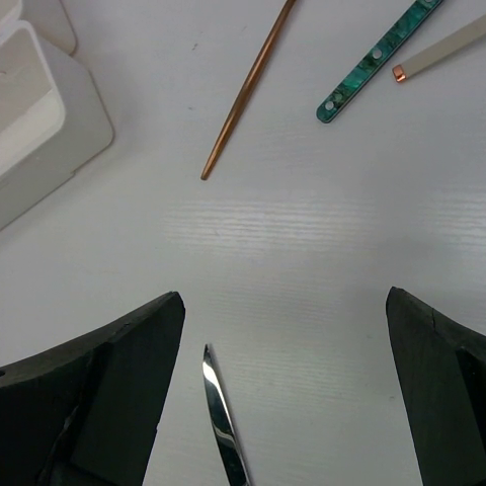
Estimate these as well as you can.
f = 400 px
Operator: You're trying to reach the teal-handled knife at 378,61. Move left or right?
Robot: Right!
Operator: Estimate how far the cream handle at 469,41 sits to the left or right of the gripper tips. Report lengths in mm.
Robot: It's 113 mm to the right.
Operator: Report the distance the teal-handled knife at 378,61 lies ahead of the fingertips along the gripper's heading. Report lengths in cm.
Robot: About 18.4 cm along the axis.
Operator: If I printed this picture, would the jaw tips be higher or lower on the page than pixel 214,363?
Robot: In the picture, the jaw tips appear higher than pixel 214,363.
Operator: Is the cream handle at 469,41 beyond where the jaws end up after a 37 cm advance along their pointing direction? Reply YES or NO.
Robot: NO
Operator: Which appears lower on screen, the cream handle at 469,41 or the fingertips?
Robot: In the shot, the fingertips appear lower than the cream handle at 469,41.
